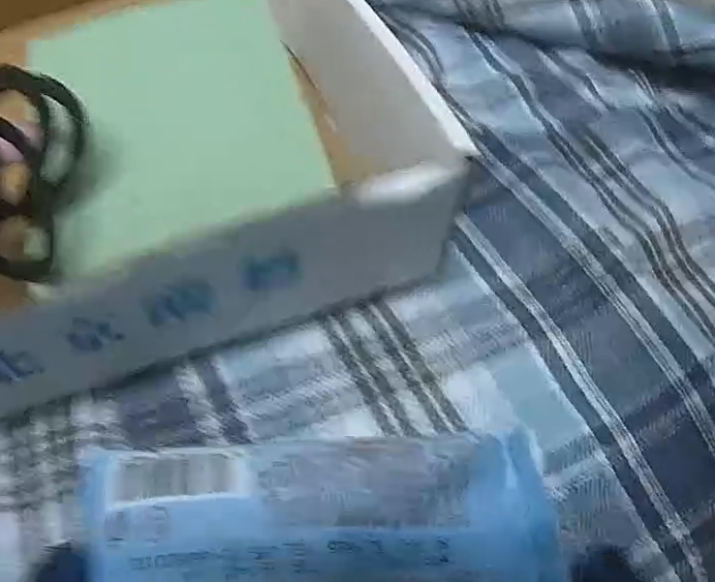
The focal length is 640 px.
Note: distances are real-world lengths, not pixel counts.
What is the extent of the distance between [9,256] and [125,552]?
0.07 meters

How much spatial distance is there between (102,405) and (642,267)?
0.460ft

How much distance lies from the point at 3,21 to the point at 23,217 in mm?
153

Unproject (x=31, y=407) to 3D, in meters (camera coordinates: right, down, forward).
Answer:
(-0.073, 0.024, 0.127)

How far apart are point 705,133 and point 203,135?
7.15 inches

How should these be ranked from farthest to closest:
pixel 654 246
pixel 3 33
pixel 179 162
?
pixel 3 33 → pixel 654 246 → pixel 179 162

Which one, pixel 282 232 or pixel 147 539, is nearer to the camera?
pixel 147 539

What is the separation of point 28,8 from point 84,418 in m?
0.19

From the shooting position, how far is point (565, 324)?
153 mm

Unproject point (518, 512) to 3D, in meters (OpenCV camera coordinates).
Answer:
(0.027, 0.037, 0.100)

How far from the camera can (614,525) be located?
122 millimetres

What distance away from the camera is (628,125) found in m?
0.20

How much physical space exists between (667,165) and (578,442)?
0.11 metres

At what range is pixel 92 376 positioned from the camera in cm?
12.9

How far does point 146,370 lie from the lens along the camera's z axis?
0.455ft

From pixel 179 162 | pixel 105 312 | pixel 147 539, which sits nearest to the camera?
pixel 147 539

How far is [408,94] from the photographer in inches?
5.58

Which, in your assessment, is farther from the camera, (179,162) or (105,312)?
(179,162)

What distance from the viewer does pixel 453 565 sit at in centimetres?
9.4

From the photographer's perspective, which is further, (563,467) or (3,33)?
(3,33)

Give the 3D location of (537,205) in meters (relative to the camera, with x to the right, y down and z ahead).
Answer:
(0.050, -0.025, 0.173)

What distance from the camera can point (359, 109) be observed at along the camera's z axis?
170mm

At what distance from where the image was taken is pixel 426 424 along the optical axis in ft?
0.44
